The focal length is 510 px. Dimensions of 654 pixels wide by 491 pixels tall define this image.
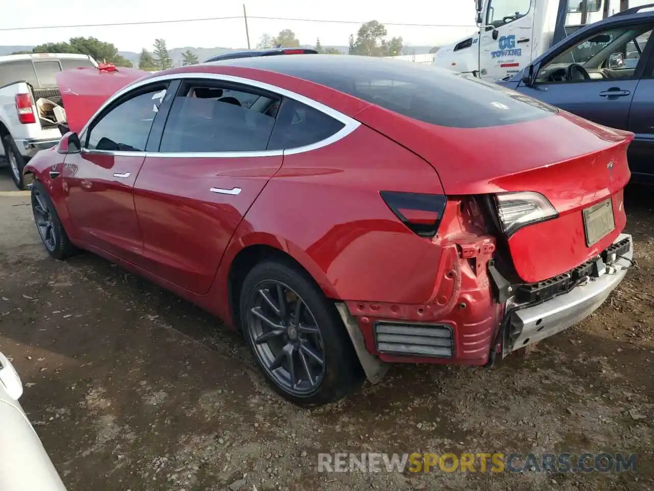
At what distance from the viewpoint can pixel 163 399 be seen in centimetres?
267

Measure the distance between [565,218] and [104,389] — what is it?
8.06ft

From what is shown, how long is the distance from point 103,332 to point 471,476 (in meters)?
2.47

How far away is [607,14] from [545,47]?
109 cm

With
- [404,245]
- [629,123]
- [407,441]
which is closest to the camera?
[404,245]

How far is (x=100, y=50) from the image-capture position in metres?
45.8

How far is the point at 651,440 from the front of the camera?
7.11ft

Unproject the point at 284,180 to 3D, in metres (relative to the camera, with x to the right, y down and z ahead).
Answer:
(-0.19, -0.29, 2.29)

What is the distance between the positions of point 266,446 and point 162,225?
1410 millimetres

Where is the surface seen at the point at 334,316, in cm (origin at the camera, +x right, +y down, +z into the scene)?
(3, 30, 221)

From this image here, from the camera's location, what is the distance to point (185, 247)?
9.46 feet

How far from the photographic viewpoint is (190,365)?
295 cm

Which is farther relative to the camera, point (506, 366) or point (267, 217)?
point (506, 366)

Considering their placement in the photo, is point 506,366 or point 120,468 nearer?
point 120,468

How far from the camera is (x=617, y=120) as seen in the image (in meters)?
4.59

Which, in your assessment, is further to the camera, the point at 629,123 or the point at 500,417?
the point at 629,123

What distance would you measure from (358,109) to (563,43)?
3780 mm

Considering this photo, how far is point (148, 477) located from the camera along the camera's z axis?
2.18 m

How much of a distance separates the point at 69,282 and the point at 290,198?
2849 mm

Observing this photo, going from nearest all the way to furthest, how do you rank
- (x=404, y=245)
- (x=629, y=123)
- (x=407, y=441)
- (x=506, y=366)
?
(x=404, y=245) < (x=407, y=441) < (x=506, y=366) < (x=629, y=123)

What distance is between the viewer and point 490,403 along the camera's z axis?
2.47 m

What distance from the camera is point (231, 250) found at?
2555 millimetres

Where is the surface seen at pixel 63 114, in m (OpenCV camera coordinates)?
(-3.94, -1.96, 7.70)
